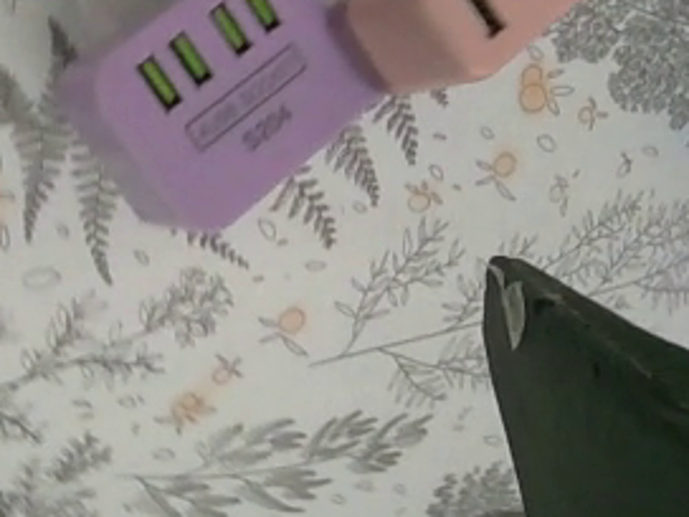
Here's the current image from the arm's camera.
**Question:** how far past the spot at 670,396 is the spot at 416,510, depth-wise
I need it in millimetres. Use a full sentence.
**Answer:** The distance from the camera to the spot at 416,510 minus the distance to the spot at 670,396 comes out to 281 millimetres.

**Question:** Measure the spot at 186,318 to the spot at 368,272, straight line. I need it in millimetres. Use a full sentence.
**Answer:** The straight-line distance between the spot at 186,318 and the spot at 368,272 is 63 millimetres.

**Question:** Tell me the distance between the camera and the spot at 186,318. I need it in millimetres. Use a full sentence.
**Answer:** From the lens, the spot at 186,318 is about 302 millimetres away.

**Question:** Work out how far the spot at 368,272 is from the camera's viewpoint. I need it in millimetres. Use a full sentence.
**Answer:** The distance from the camera to the spot at 368,272 is 329 millimetres.

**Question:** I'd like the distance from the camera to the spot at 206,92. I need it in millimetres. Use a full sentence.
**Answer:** The range from the camera to the spot at 206,92 is 223 millimetres.

